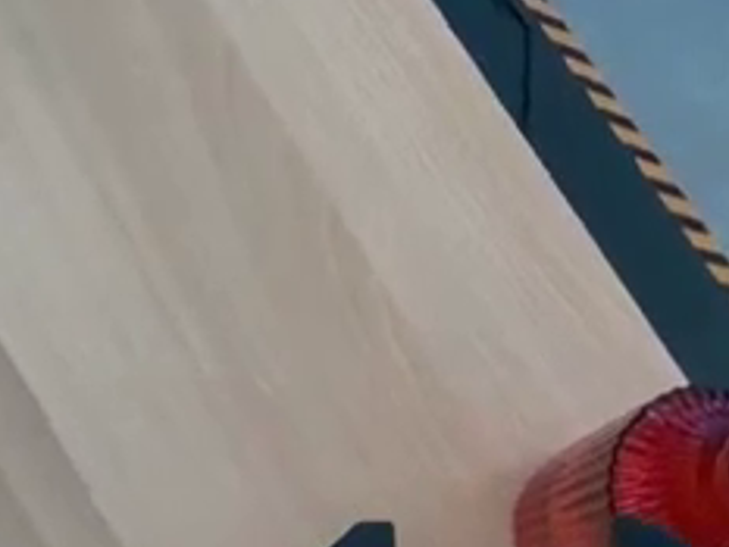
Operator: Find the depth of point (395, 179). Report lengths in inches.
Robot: around 14.4 in
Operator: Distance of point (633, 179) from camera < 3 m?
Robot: yes
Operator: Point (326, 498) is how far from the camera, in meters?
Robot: around 0.322 m
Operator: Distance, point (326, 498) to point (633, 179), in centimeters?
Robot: around 129.4 cm
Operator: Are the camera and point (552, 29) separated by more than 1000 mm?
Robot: yes
